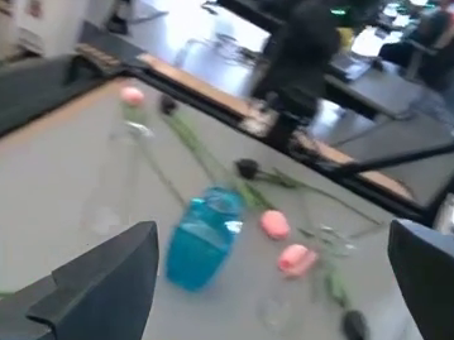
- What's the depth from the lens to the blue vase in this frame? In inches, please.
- 17.5 inches
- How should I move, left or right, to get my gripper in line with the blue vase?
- Left
